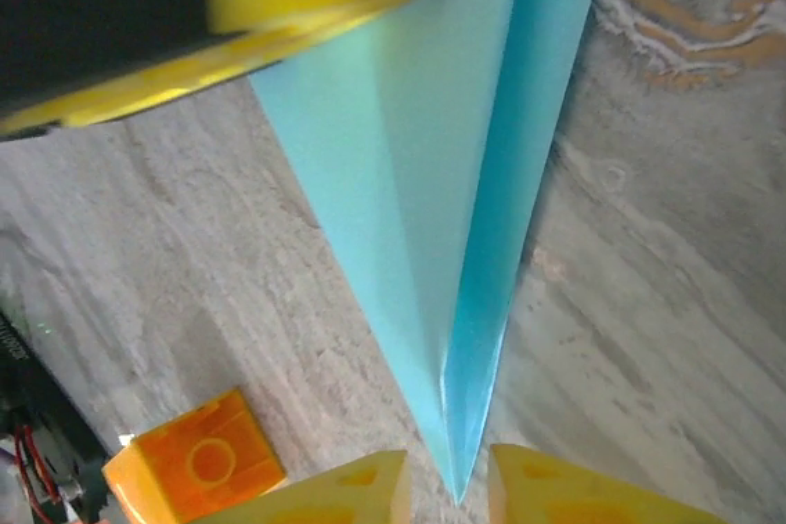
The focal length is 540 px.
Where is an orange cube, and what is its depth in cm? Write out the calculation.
Position in the image: (204, 462)
Edges: (121, 503), (262, 434)
Apparent size = √((262 - 121)² + (503 - 434)²) = 157 px
Actual size ≈ 4.4 cm
Depth = focal length · actual size / apparent size = 540 · 4.4 / 157 = 15.1 cm
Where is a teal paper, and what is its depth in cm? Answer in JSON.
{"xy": [413, 122], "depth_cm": 9.3}
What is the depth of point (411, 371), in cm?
11.3
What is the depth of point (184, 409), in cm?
19.3
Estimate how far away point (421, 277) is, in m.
0.103
